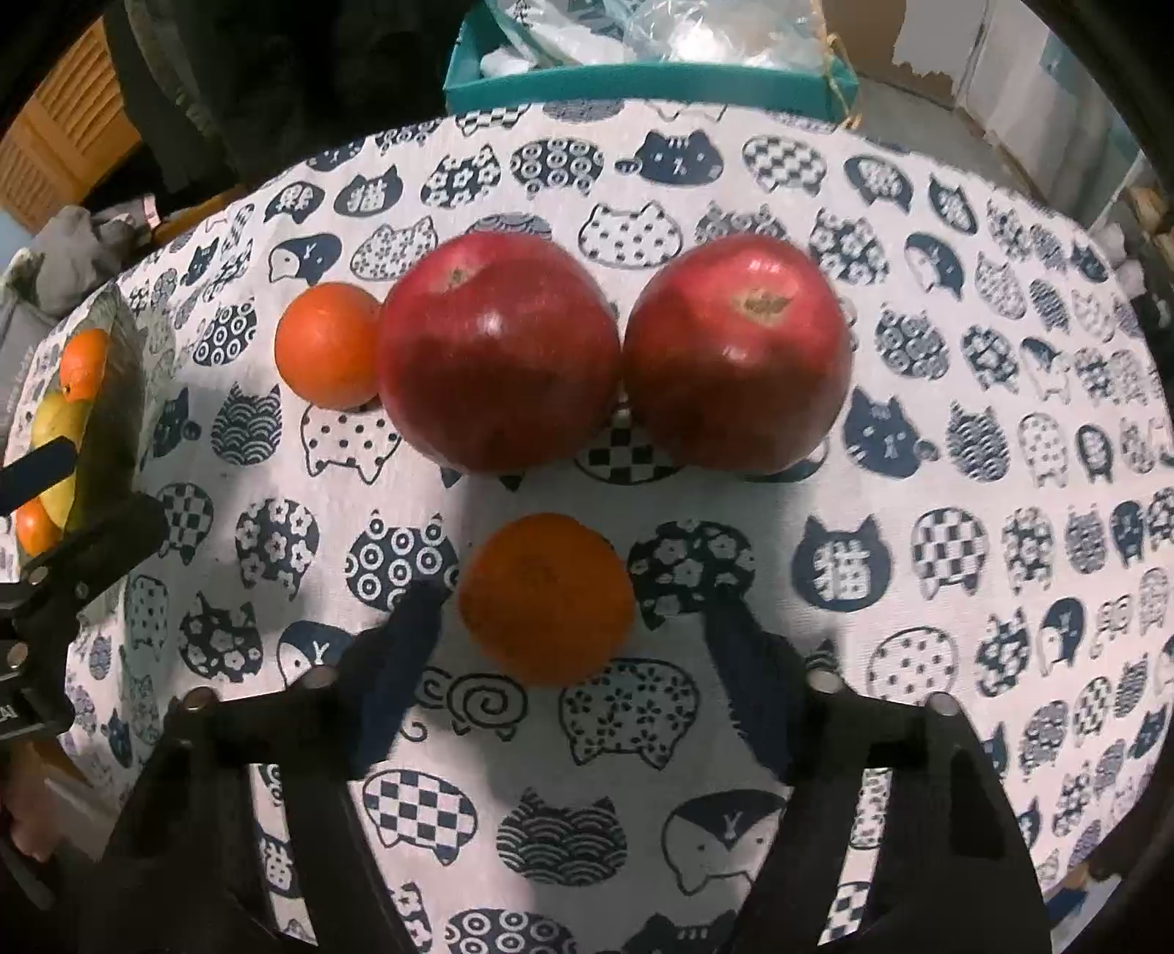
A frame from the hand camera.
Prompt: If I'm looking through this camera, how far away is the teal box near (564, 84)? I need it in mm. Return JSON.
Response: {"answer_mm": 249}

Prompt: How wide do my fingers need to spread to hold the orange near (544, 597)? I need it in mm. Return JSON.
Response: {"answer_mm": 43}

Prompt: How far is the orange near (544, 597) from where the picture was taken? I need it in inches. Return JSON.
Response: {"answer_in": 4.0}

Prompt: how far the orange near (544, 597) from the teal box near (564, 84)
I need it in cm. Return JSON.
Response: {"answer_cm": 35.6}

